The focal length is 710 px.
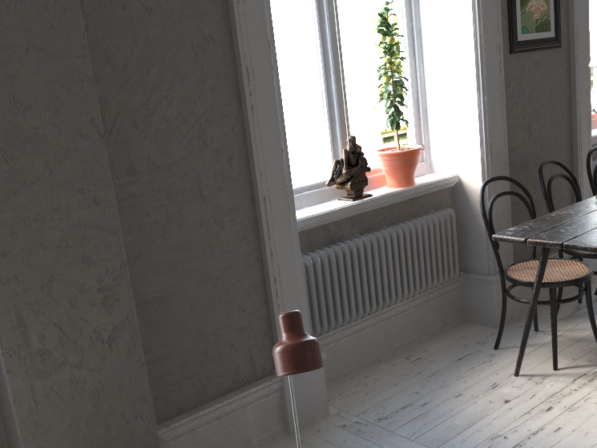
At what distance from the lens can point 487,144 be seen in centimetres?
396

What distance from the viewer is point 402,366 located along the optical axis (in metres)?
3.76

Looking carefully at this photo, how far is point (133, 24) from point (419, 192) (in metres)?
1.91

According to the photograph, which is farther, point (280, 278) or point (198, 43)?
point (280, 278)

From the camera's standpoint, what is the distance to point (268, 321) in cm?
312

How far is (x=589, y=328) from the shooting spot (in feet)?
13.0

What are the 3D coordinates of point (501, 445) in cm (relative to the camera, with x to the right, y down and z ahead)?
(84, 91, 290)

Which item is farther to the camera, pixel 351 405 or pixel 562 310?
pixel 562 310

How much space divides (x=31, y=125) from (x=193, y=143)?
73 centimetres

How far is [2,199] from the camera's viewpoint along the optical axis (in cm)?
217

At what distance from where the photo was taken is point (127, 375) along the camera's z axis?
8.16 feet

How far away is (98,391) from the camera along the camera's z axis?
2.43 m

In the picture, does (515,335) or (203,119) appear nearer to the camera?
(203,119)

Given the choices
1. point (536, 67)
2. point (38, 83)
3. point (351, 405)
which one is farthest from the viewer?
point (536, 67)

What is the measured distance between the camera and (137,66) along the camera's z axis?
263 centimetres

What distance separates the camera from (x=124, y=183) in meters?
2.64

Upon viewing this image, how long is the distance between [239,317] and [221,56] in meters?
1.08

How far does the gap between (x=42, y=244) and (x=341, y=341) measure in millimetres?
1841

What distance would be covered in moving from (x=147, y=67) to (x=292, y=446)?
1.70 metres

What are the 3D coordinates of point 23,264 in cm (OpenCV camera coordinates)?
(-86, 13, 223)

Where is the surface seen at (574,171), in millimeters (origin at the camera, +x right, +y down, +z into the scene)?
(1785, -341, 4587)

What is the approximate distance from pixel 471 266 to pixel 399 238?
0.65 meters

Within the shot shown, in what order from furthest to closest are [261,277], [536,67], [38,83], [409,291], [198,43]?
[536,67] > [409,291] > [261,277] > [198,43] > [38,83]
